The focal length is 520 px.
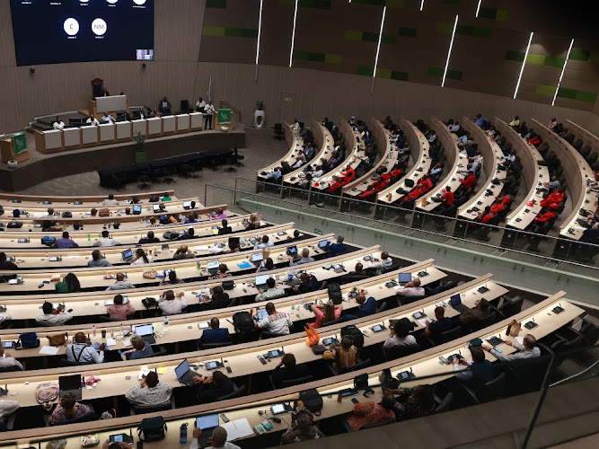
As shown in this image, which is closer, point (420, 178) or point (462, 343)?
point (462, 343)

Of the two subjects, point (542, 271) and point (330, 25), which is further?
point (330, 25)

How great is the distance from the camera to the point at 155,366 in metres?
6.24

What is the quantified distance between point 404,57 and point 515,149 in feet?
24.6

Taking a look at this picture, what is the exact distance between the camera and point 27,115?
757 inches

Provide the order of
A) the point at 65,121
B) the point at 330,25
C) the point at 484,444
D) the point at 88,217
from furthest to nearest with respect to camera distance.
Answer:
the point at 330,25
the point at 65,121
the point at 88,217
the point at 484,444

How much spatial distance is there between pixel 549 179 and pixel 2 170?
54.1 ft

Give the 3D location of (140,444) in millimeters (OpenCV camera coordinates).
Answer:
(-1145, 1581, 3726)

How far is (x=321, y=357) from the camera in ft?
22.6

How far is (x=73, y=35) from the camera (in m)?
19.8

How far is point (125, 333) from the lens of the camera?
279 inches

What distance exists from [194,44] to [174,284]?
58.4 feet

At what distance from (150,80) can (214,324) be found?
18338 mm

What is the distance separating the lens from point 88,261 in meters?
9.40

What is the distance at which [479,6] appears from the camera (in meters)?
20.2

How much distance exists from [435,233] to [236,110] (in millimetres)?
16256

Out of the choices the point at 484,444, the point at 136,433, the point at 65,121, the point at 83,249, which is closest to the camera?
the point at 484,444

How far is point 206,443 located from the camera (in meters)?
3.94

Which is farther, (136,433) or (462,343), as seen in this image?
(462,343)

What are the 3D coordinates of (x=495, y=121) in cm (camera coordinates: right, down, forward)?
(791, -416, 2128)

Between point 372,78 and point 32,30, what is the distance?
46.5 feet

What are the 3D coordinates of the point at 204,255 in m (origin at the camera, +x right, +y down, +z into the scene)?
(-1.88, 0.61, 10.26)

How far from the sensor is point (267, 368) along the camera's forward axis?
21.4ft
